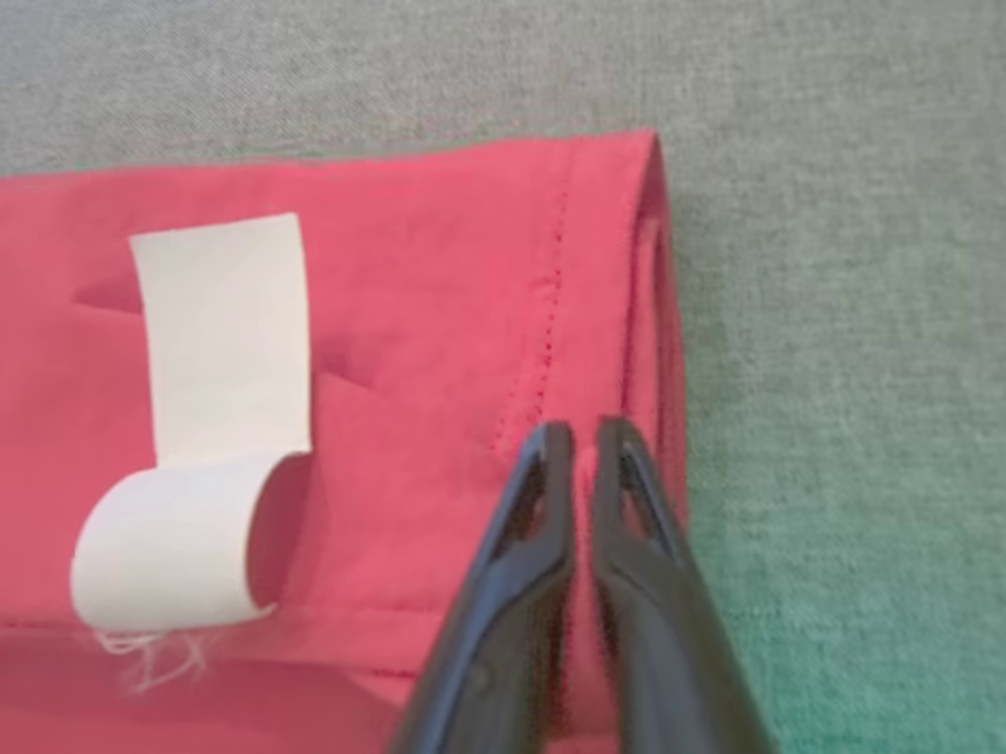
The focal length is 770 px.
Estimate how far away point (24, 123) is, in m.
0.181
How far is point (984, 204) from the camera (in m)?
0.130
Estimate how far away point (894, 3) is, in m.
0.147
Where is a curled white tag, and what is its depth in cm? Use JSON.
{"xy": [215, 382], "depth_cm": 11.7}
